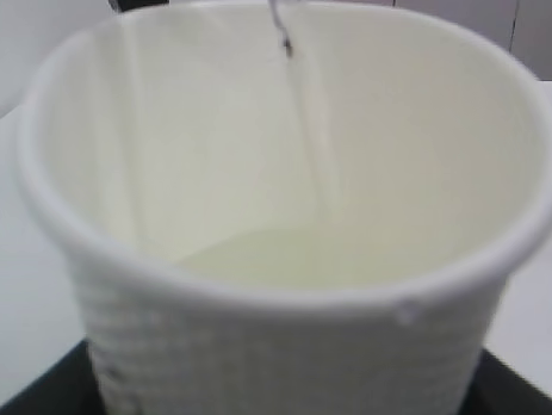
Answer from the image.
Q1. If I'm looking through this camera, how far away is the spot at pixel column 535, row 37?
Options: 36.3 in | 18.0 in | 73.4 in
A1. 73.4 in

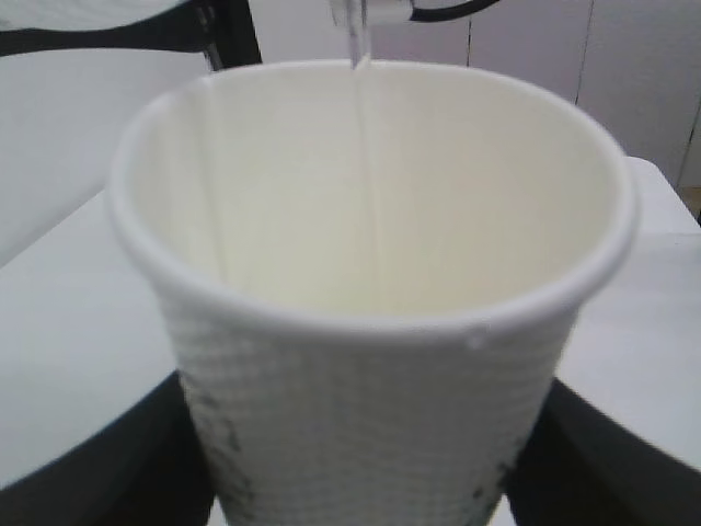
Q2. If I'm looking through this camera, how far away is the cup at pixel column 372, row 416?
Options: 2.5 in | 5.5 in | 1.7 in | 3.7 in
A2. 2.5 in

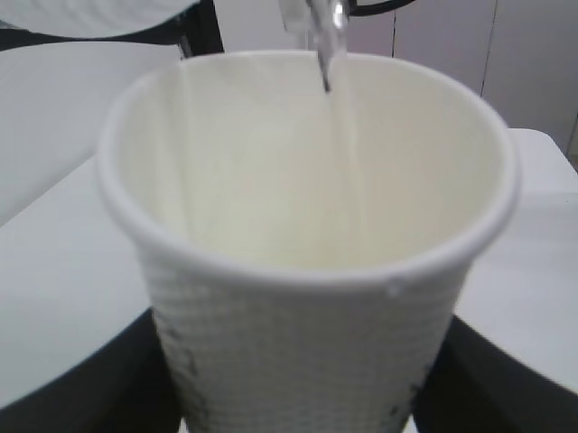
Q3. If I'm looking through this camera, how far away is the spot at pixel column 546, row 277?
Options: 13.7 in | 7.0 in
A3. 13.7 in

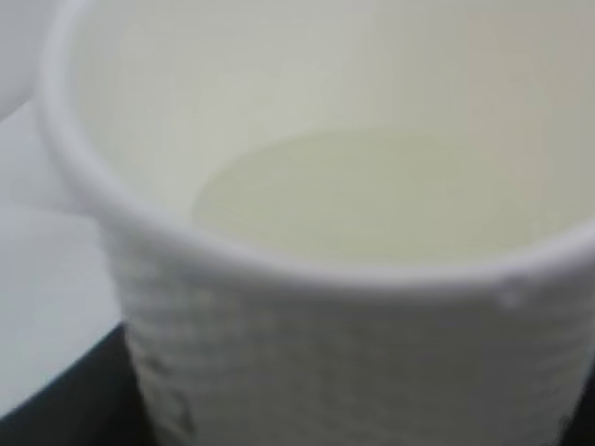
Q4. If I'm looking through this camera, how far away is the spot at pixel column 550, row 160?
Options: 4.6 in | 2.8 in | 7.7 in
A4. 4.6 in

